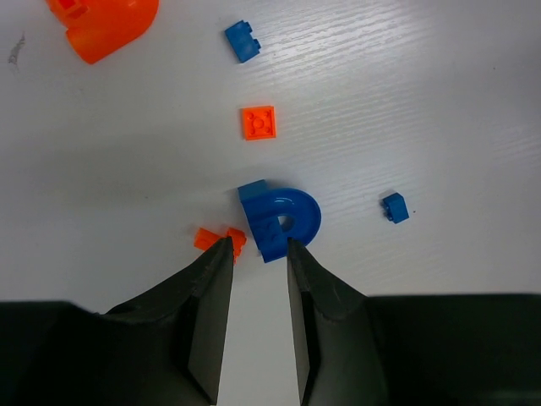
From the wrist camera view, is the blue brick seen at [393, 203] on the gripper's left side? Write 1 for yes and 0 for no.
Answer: 0
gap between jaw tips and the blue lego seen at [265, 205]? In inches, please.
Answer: 1.2 in
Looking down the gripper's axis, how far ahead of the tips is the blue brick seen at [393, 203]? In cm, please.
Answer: 4.5 cm
